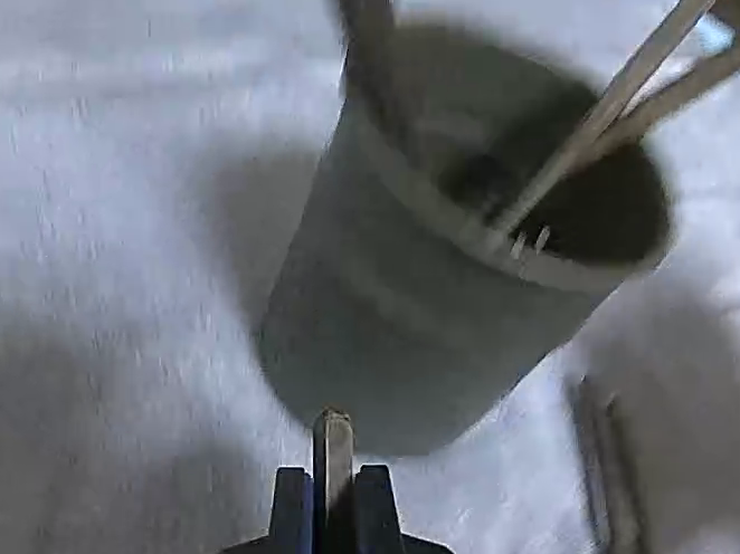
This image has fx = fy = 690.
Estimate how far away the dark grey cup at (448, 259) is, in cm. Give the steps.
Actual size ≈ 6.4 cm
Edge pixels: (335, 131), (538, 361)
Size in the image = √((538 - 335)² + (361 - 131)²) = 307 px
Distance from the camera = focal length × actual size / size in the image = 690 × 6.4 / 307 = 14.4 cm
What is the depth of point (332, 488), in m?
0.125
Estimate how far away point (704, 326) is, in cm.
27.0
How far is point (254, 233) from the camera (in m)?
0.227
